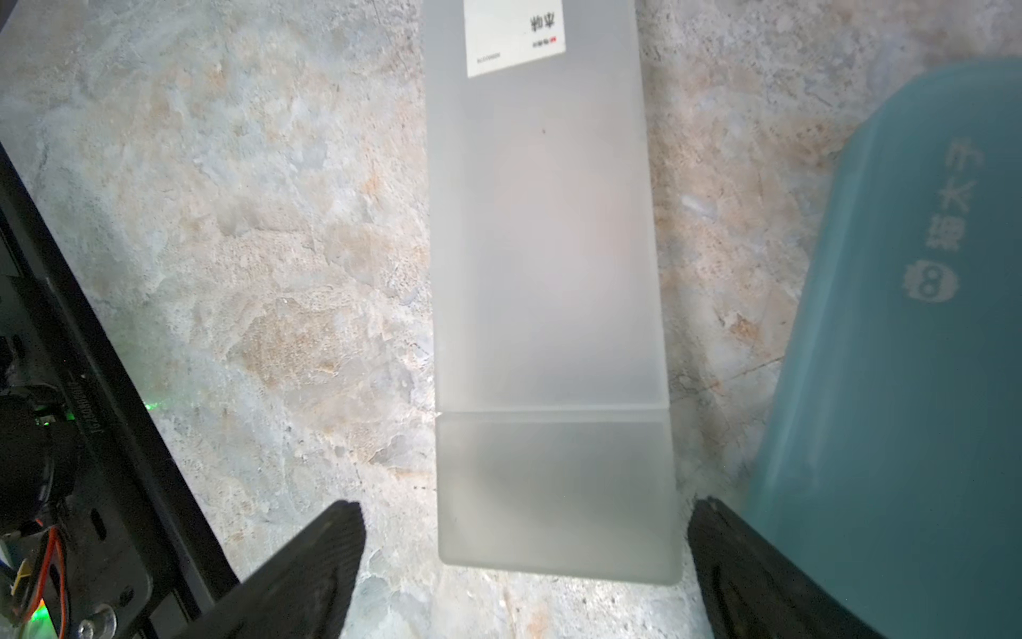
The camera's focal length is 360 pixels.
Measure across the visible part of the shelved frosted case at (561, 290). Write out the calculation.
True size ≈ 8.1 cm
Opposite edges: (433, 295), (658, 287)
Apparent size = √((658 − 433)² + (295 − 287)²) = 225 px
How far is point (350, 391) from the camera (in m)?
0.150
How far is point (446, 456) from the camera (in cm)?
12.9
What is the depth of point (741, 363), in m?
0.112
